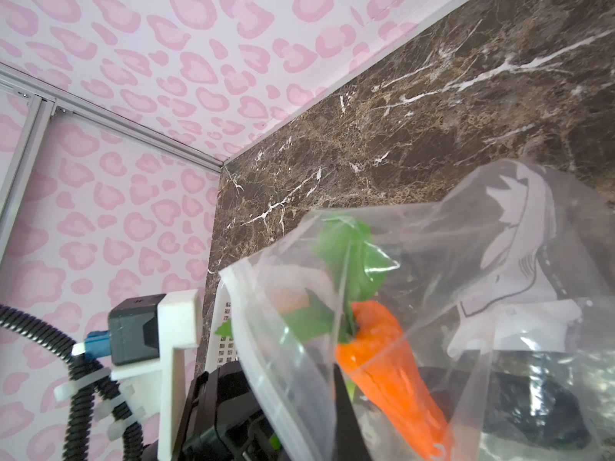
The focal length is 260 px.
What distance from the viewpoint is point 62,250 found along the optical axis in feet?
1.99

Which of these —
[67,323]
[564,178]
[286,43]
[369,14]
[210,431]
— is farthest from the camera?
[67,323]

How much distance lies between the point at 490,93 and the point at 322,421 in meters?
0.37

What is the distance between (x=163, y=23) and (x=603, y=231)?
648 mm

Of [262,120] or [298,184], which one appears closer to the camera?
[298,184]

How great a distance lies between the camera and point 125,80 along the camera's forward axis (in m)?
0.58

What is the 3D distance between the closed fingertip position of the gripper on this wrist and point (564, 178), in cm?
29.1

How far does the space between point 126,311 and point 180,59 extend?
0.53m

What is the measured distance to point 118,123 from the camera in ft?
2.25

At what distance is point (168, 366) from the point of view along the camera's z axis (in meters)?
0.15

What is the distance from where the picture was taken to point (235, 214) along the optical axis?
69.5 centimetres

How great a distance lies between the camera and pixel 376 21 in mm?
418

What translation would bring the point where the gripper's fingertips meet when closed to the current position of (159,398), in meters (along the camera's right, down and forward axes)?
(-0.096, 0.047, 0.072)

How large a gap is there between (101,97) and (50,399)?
0.62 m

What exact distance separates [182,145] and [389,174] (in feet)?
2.15

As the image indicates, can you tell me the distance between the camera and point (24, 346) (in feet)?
1.80

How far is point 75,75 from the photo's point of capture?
57.8 cm

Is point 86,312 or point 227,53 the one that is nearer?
point 227,53

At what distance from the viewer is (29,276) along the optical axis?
0.57m

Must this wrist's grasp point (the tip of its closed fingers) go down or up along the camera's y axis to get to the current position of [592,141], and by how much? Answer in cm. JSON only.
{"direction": "up", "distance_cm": 12.8}

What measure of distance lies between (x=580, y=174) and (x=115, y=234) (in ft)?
2.83

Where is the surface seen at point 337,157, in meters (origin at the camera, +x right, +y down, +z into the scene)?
(0.056, -0.122, 0.462)

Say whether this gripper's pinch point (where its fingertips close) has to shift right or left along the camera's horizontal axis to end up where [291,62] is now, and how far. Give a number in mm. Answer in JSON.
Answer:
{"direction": "left", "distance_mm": 34}

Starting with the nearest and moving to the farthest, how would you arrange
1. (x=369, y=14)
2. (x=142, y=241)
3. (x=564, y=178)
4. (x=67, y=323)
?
(x=564, y=178) → (x=369, y=14) → (x=67, y=323) → (x=142, y=241)

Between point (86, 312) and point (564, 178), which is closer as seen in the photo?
point (564, 178)

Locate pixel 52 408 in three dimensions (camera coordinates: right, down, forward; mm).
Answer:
(-520, 341, 563)

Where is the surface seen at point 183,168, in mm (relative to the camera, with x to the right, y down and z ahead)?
(-373, -177, 811)
